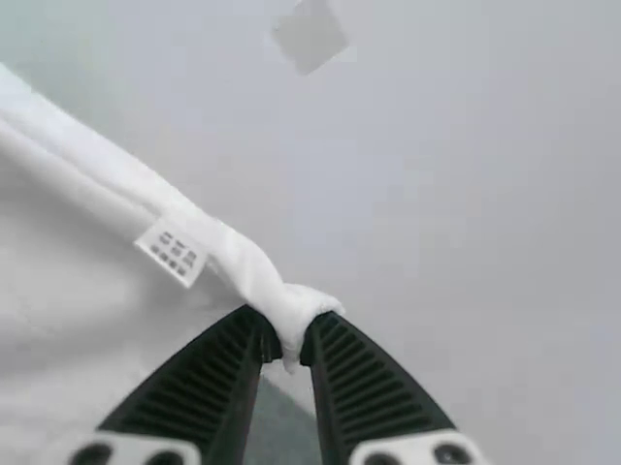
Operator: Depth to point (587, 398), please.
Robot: About 513 millimetres
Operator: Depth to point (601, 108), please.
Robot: About 422 millimetres
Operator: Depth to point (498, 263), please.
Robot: About 493 millimetres
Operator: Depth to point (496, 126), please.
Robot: About 452 millimetres
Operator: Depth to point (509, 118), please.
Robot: About 447 millimetres
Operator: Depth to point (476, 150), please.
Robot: About 464 millimetres
